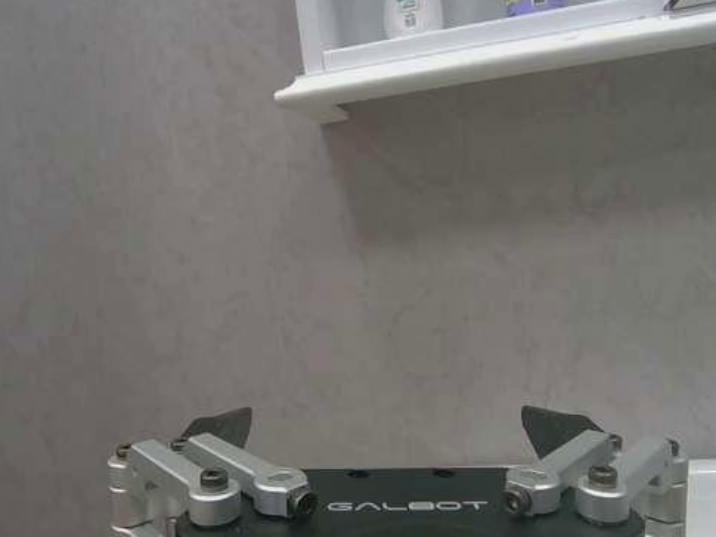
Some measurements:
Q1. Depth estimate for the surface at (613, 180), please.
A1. About 53.2 cm

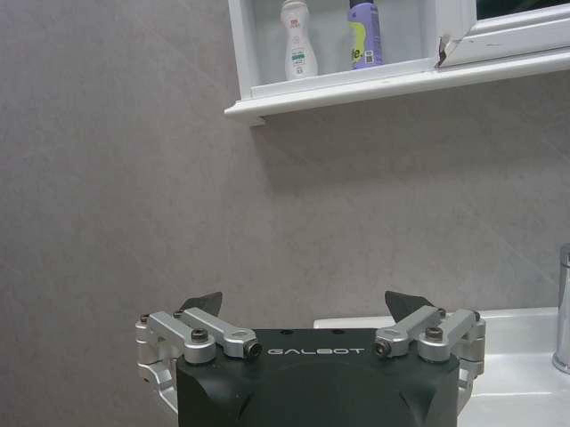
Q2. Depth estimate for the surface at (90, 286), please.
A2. About 72.8 cm

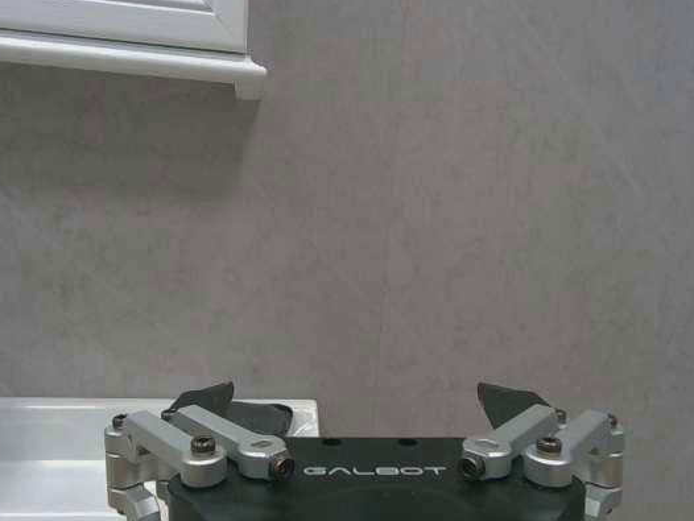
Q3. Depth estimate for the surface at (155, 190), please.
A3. About 58.5 cm

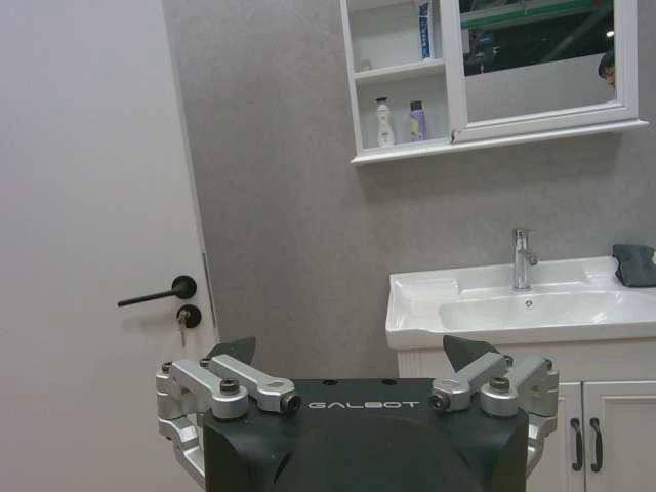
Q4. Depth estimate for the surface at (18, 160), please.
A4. About 82.4 cm

